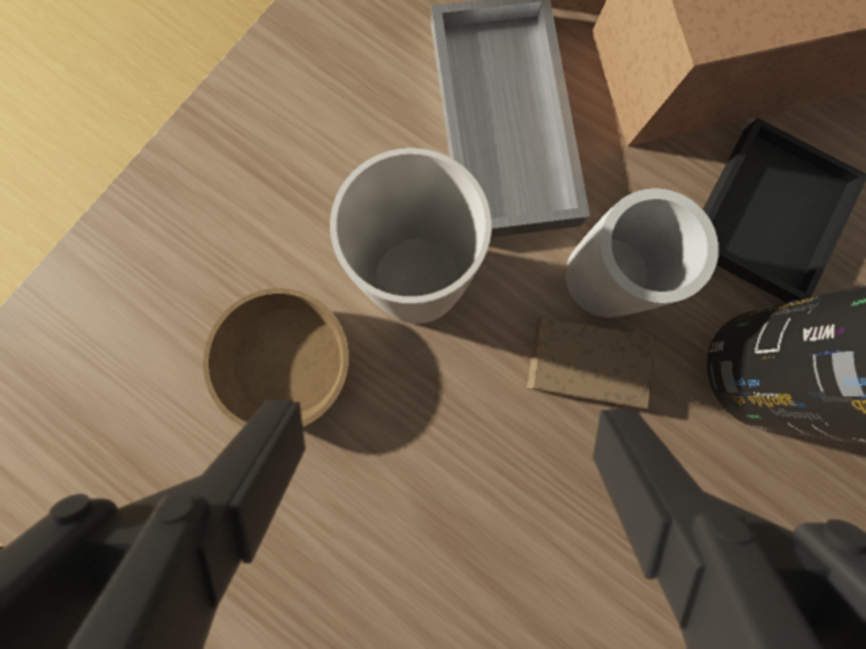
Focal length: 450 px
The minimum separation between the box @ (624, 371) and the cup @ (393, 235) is 4.5 cm.
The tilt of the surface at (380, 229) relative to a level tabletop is 86°.
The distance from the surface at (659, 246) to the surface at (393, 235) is 14.0 cm.
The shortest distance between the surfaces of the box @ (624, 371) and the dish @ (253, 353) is 9.6 cm.
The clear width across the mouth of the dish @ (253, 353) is 6.8 cm.
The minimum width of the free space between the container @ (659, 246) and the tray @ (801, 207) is 2.4 cm.
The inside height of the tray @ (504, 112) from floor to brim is 1.1 cm.
